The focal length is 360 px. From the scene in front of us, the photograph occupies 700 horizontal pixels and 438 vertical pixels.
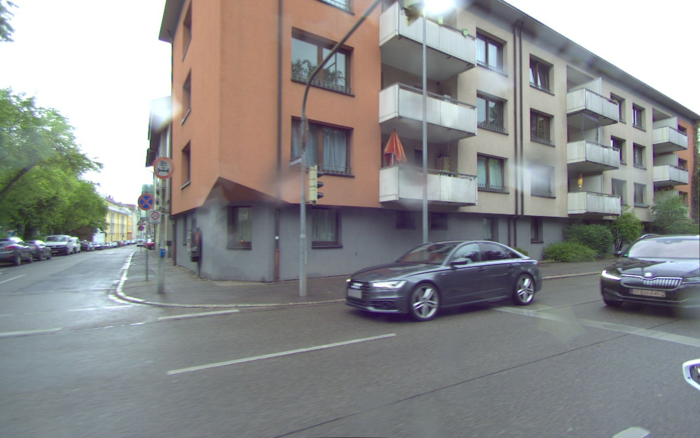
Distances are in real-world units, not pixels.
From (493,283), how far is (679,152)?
36458 millimetres

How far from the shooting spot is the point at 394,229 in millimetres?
14053

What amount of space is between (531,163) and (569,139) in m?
3.26

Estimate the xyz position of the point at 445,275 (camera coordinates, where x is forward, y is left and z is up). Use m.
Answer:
(6.83, -1.77, -0.99)

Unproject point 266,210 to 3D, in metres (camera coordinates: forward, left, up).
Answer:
(11.22, 2.70, 0.33)

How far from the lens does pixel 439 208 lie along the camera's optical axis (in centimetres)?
1534

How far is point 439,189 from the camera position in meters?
13.5

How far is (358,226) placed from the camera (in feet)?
42.9

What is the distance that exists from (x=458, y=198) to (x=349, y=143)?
4907 mm

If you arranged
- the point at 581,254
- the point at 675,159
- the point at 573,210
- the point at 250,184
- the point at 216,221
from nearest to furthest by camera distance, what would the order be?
the point at 250,184
the point at 216,221
the point at 581,254
the point at 573,210
the point at 675,159

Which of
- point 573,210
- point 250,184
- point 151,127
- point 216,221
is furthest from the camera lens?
point 151,127

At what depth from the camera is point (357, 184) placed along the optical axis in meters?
12.6

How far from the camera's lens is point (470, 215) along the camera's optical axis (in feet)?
54.4

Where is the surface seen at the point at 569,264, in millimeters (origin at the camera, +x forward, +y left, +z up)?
(16163, -9760, -1845)

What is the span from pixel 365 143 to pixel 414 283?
295 inches

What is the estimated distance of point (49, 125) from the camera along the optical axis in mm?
34260

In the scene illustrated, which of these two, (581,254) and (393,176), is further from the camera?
(581,254)

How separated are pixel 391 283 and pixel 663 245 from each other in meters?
5.23

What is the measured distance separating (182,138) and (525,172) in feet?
53.6

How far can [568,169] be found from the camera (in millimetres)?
22895

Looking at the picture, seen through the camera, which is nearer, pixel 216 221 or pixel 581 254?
pixel 216 221

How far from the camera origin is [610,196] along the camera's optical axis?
21676 mm

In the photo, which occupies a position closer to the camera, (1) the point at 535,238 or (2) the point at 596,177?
(1) the point at 535,238
